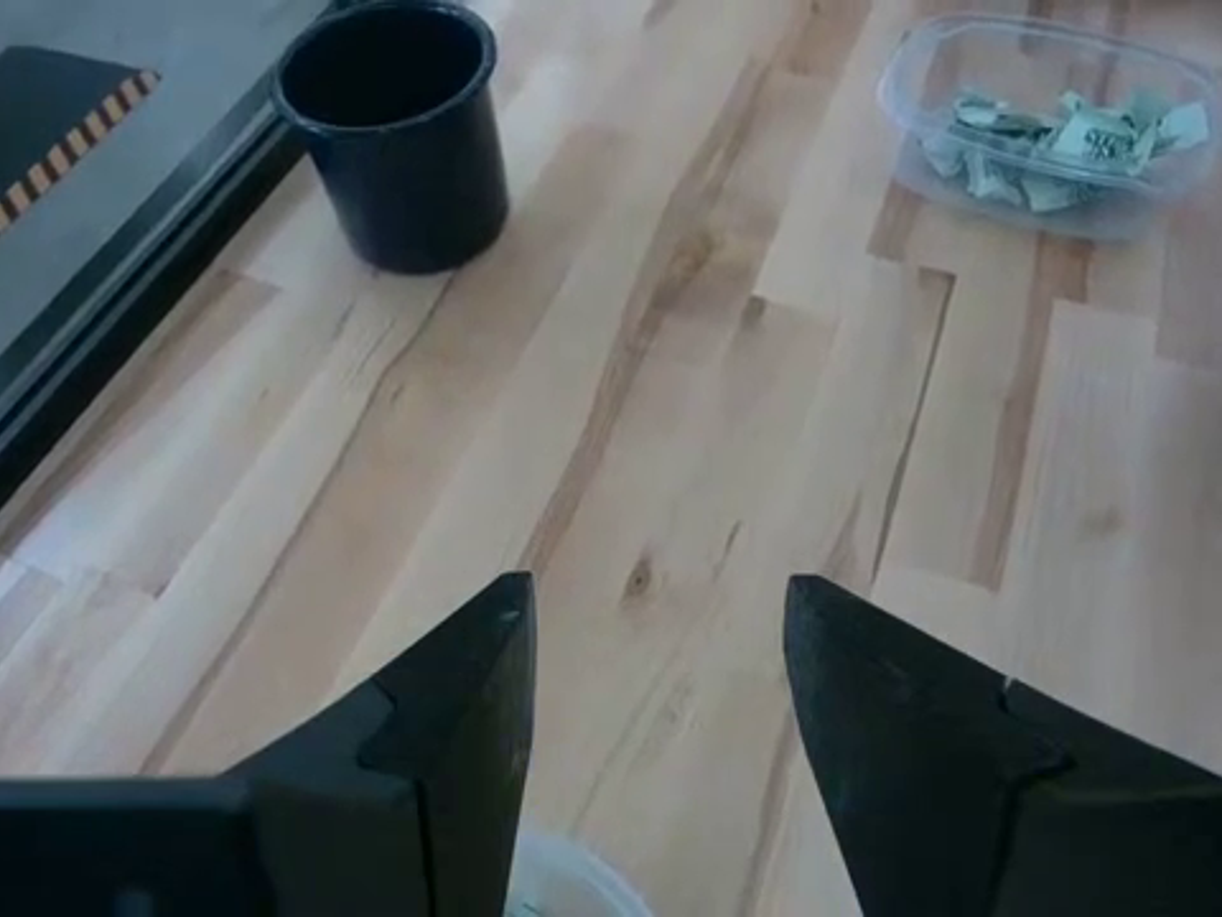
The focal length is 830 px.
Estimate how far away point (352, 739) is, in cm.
6.4
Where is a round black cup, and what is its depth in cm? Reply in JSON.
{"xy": [385, 67], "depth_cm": 41.0}
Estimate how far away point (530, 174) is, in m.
0.448
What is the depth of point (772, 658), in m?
0.301
